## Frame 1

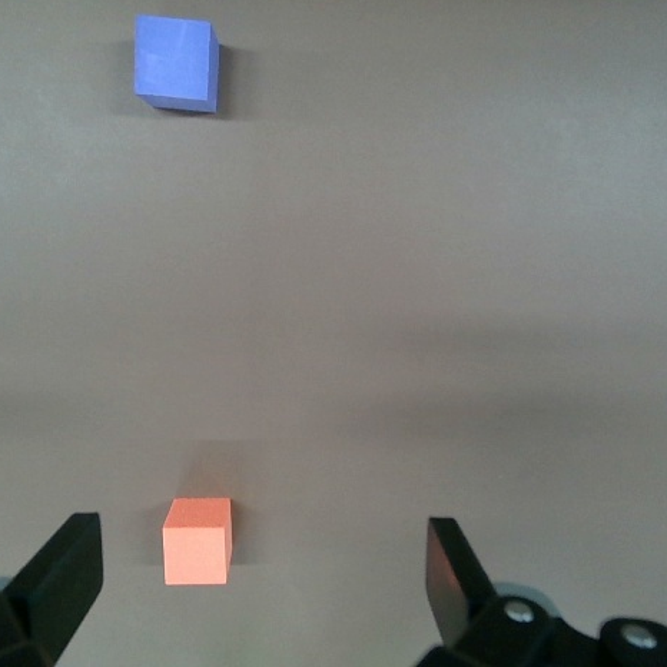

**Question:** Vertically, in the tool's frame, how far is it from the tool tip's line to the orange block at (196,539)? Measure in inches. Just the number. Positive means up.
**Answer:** -7.5

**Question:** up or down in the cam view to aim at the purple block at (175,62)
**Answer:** up

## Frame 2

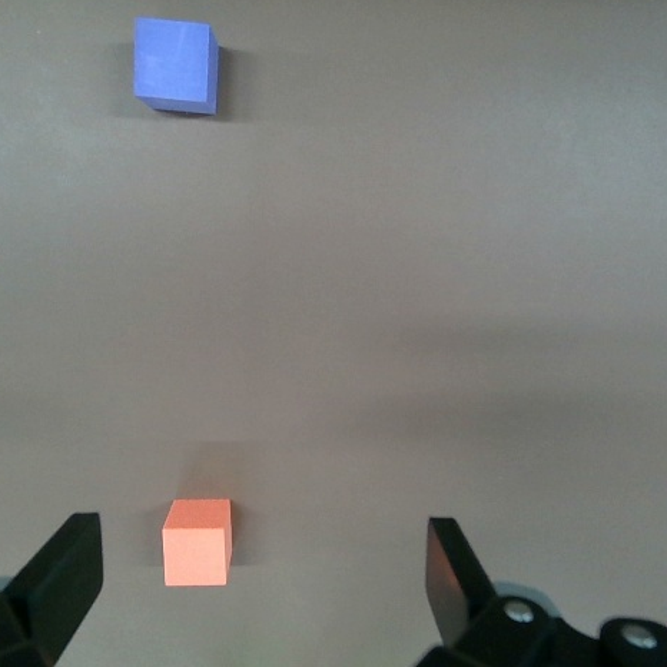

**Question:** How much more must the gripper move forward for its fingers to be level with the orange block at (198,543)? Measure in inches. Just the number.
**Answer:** 14.1

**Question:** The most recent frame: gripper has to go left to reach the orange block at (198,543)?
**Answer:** yes

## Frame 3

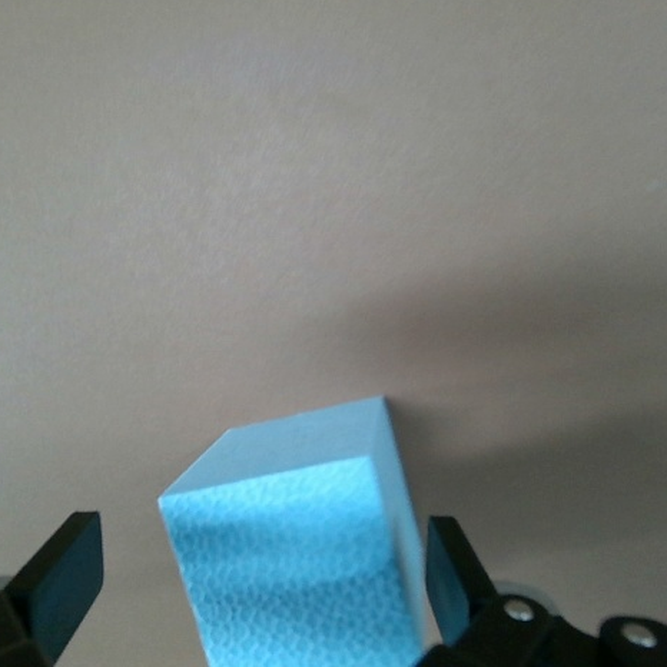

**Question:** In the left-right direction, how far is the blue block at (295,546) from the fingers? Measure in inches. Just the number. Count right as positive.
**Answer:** +0.3

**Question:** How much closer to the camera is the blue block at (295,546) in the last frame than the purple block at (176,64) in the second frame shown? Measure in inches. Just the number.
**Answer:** 12.3

